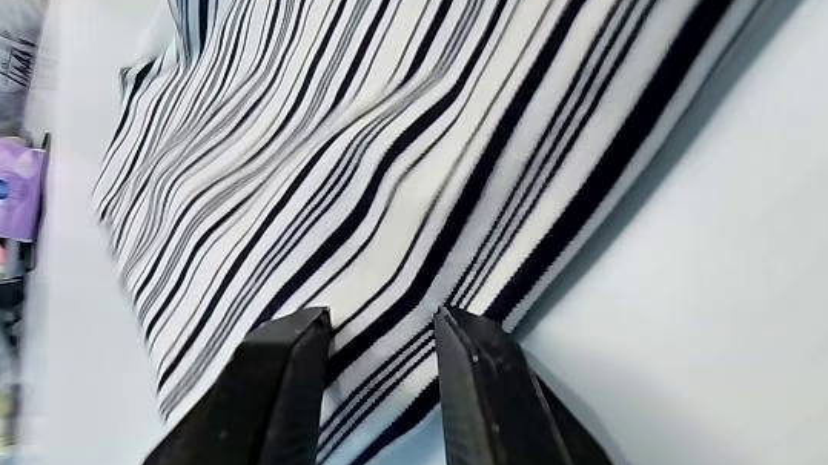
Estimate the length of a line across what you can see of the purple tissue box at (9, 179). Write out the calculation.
Real span ≈ 12.4 cm
Opposite edges: (1, 236), (16, 139)
Span in the image = √((16 − 1)² + (236 − 139)²) = 98 px
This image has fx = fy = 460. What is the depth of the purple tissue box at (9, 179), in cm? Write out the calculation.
Distance = focal length × real span ÷ span in the image = 460 × 12.4 ÷ 98 = 58.2 cm
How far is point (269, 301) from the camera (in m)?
0.14
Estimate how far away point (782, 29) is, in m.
0.06
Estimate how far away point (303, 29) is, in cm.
15.6
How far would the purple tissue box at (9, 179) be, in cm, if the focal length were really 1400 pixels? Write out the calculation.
Distance = focal length × real span ÷ span in the image = 1400 × 12.4 ÷ 98 = 177.1 cm
